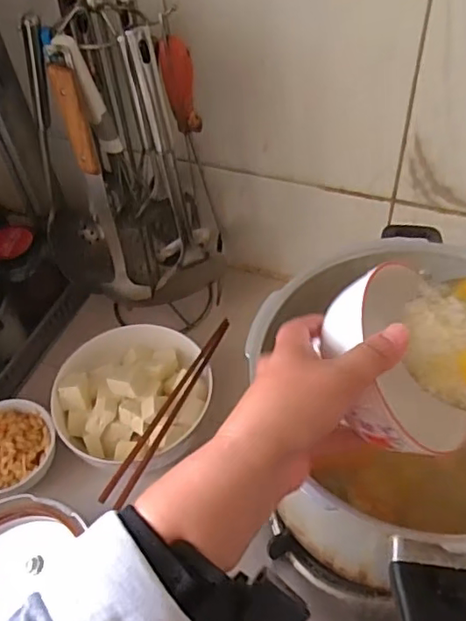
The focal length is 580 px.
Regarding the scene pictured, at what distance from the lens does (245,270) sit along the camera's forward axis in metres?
0.811

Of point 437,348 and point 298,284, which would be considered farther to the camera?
point 298,284

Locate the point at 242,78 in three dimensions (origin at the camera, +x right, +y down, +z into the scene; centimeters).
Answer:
(1.0, -24.8, 62.6)

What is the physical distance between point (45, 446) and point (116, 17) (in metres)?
0.441

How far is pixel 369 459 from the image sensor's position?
0.476 meters

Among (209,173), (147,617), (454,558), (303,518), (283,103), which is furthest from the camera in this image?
(209,173)

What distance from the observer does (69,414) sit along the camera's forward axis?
2.057 ft

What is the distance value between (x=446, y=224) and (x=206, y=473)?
0.482 m

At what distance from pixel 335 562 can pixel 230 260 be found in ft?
1.488

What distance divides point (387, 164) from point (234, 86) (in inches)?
7.28

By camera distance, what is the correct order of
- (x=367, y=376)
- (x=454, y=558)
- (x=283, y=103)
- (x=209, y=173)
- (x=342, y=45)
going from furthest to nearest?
1. (x=209, y=173)
2. (x=283, y=103)
3. (x=342, y=45)
4. (x=454, y=558)
5. (x=367, y=376)

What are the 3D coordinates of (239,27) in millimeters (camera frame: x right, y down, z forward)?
(6, -285, 593)

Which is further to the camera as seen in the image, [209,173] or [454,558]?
[209,173]

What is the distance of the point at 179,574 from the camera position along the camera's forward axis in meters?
0.237

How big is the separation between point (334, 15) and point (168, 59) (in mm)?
162

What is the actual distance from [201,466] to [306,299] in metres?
0.243

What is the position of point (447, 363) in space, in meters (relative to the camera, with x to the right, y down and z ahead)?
(0.127, 0.031, 0.345)

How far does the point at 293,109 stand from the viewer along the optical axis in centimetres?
62.9

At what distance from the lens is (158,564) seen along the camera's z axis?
23.9 centimetres

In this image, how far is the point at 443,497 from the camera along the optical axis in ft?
1.551

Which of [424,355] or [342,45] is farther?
[342,45]

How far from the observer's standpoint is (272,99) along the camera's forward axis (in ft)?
2.069

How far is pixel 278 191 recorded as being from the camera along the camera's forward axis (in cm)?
70.5
